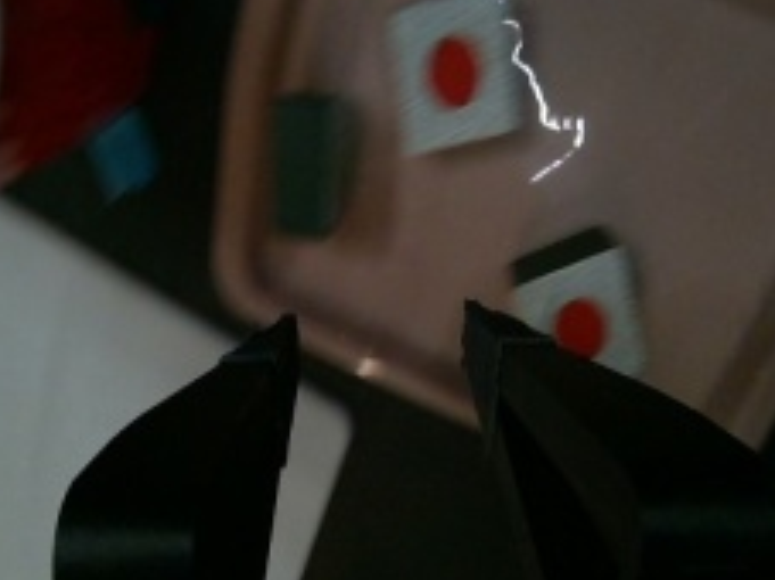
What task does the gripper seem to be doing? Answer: Probably picking up tiles
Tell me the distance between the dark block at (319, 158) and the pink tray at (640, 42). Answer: roughly 13.0 centimetres
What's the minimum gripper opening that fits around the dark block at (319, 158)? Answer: Somewhere near 3.6 centimetres.
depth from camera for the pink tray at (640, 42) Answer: Around 20.2 centimetres.
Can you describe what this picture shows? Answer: A dim, blurry view past two black gripper fingers of a pinkish tray holding white tiles with red dots and a dark green block.
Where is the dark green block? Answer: It is in the pinkish tray, next to a white tile with a red dot.
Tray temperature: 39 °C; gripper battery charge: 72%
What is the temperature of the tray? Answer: 39 °C
